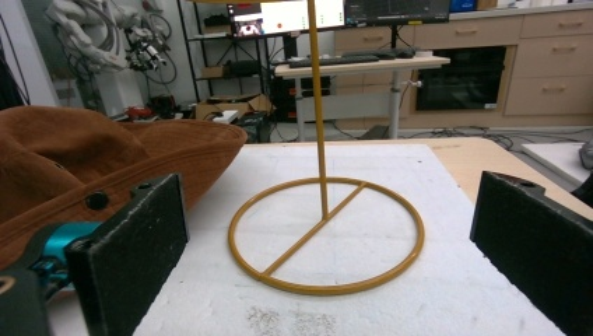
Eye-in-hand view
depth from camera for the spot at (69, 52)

The depth is 96.0 inches.

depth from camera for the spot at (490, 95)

The depth is 95.3 inches.

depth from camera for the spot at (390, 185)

The depth is 13.0 inches.

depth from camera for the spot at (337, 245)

The depth is 9.7 inches.

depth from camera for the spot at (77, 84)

The depth is 106.9 inches.

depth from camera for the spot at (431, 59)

The depth is 55.6 inches.

